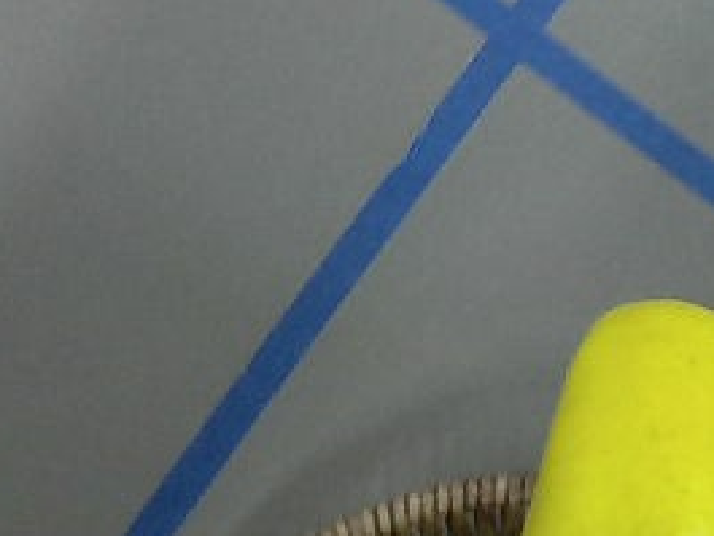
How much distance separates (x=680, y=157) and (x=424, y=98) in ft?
0.226

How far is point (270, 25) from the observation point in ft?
1.062

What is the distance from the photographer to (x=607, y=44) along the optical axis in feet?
1.056

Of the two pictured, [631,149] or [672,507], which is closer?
[672,507]

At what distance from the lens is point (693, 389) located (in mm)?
160

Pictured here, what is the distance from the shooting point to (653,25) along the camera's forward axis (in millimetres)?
322

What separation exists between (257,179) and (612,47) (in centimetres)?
9.9

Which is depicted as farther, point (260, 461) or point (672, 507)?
point (260, 461)

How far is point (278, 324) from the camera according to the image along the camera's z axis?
0.320m

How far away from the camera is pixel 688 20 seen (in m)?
0.322

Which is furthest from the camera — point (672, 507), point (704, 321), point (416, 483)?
point (416, 483)

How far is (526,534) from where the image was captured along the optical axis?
163 millimetres

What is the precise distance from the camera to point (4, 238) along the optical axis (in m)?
0.322

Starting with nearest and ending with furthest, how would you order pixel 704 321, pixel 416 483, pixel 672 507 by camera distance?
pixel 672 507 → pixel 704 321 → pixel 416 483

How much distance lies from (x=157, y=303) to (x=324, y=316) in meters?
0.041

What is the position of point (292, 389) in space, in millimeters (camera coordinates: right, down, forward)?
(-16, 31, 319)

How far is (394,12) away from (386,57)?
1.2cm

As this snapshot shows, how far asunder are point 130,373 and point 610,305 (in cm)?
12.2

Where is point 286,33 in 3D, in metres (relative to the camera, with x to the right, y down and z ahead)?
(-0.017, -0.060, 0.324)

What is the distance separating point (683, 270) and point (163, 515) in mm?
146

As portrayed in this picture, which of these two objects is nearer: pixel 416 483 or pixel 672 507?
pixel 672 507

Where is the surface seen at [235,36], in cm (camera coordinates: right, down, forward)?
(-3.0, -5.9, 32.4)

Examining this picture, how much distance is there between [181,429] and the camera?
0.319 metres
